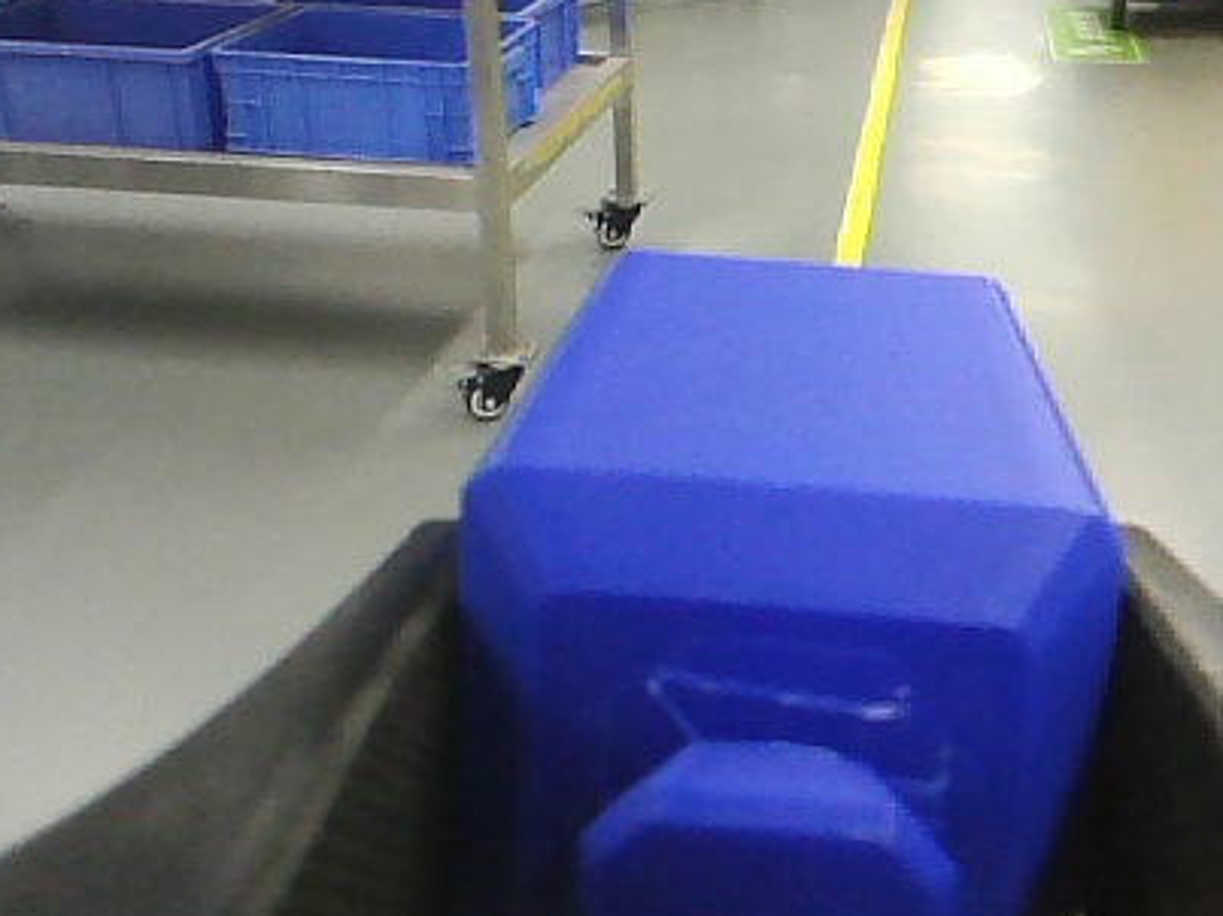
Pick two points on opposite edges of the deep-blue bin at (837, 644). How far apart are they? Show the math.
Real span ≈ 4.3 cm
Opposite edges: (467, 638), (1107, 649)
Apparent span = √((1107 - 467)² + (649 - 638)²) = 640 px
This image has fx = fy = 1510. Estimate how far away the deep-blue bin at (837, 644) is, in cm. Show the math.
Distance = focal length · real span / apparent span = 1510 · 4.3 / 640 = 10.1 cm
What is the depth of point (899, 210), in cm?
320.6
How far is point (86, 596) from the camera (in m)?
1.88
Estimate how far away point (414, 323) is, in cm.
262.5
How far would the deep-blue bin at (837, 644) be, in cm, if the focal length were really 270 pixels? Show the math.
Distance = focal length · real span / apparent span = 270 · 4.3 / 640 = 1.8 cm
